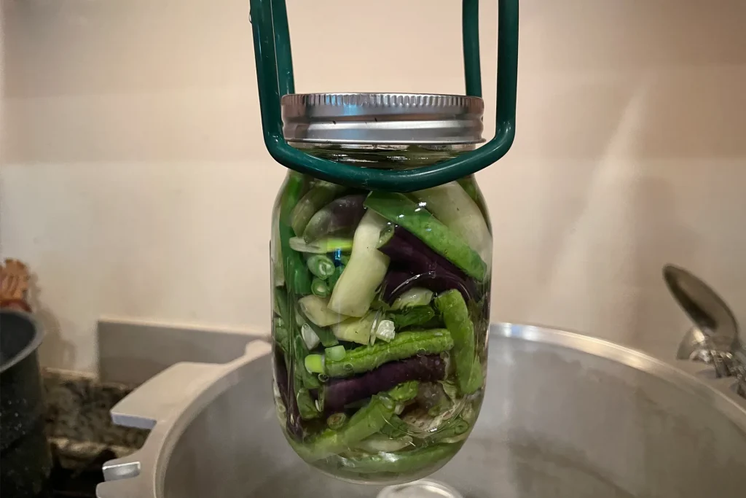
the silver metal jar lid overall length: 3in
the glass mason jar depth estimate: 11in
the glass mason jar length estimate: 6in
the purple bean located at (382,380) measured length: 2in
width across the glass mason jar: 3in
